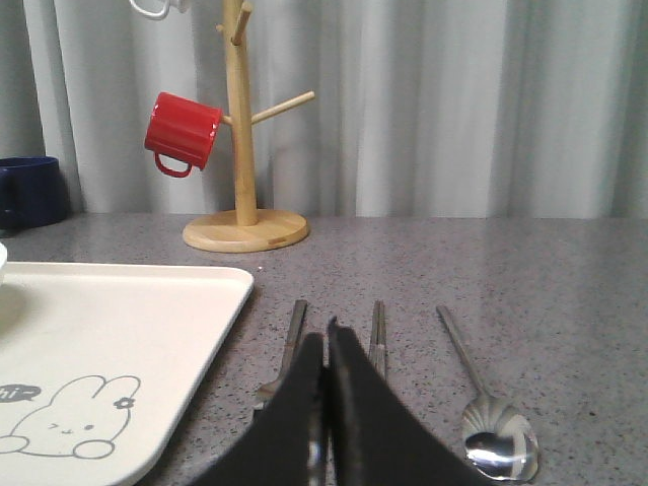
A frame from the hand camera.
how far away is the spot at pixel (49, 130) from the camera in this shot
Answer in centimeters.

68.4 cm.

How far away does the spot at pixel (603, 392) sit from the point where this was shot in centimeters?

30.5 cm.

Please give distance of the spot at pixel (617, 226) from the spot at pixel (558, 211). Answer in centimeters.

7.0 cm.

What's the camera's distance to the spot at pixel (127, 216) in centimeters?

67.6 cm.

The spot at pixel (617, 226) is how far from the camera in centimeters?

62.9 cm.

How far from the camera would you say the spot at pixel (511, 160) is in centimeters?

65.0 cm.

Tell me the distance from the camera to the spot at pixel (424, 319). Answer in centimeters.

39.3 cm.

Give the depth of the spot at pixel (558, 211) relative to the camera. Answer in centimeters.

66.6 cm.

